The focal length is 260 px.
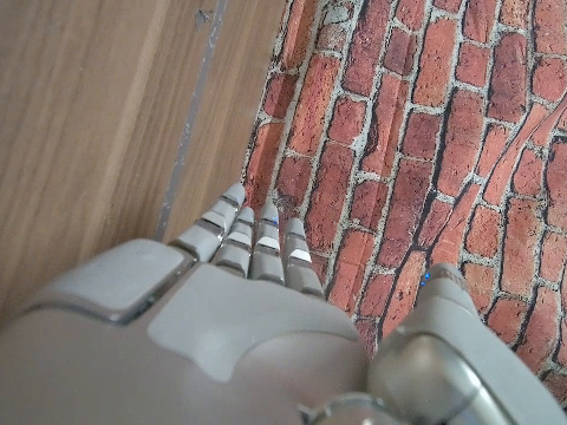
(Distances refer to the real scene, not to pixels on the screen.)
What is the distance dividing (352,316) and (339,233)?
0.148 m

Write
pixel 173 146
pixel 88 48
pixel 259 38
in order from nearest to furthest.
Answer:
pixel 88 48
pixel 173 146
pixel 259 38

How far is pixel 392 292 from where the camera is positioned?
1.633 feet

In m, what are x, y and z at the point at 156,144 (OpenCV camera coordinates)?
(-0.094, -0.046, 0.200)

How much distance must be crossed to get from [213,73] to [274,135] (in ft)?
0.819

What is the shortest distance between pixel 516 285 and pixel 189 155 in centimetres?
61.4

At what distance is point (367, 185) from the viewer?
0.473m

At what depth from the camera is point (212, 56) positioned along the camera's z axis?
0.845 ft

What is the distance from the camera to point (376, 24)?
0.510 m

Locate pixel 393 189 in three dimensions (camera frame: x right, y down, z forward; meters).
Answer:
(0.199, -0.038, 0.466)

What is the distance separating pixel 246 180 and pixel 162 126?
31.2 cm

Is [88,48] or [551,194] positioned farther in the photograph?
[551,194]

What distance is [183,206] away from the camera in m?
0.277

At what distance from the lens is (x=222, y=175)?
0.388 metres

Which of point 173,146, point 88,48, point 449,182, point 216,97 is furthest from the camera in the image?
point 449,182

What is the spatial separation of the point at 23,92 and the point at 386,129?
0.495m

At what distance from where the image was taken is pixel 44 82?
111mm

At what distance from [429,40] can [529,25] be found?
199 millimetres

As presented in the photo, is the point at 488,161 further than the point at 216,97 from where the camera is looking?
Yes

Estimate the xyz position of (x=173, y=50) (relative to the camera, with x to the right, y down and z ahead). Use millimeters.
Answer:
(-78, -106, 193)

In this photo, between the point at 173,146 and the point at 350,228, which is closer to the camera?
the point at 173,146

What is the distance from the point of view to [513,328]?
1.614 ft

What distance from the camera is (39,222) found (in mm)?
123
